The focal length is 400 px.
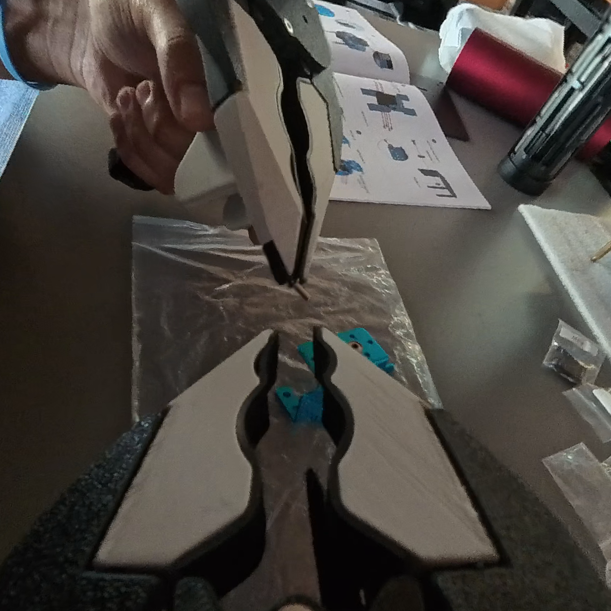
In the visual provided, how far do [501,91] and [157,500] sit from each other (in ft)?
1.949

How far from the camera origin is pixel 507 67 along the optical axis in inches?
20.28

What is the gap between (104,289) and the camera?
22.8cm

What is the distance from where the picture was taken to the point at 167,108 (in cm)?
21.0

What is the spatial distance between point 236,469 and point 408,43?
0.685 m

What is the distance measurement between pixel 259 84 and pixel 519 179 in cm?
36.5

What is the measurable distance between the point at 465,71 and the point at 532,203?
198mm

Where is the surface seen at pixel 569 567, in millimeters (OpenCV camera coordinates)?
(41, 41, 57)

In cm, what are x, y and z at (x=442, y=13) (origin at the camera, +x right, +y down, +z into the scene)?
(31.7, -66.4, 107.4)

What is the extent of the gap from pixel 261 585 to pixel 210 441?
0.367 feet

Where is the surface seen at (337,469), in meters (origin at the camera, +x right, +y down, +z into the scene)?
(0.006, 0.033, 0.075)

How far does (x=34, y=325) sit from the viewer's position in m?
0.202

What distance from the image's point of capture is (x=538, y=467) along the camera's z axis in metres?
0.226

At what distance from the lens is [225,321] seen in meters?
0.236

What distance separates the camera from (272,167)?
153 millimetres

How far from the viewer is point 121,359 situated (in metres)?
0.203

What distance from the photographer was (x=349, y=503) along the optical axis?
0.067m
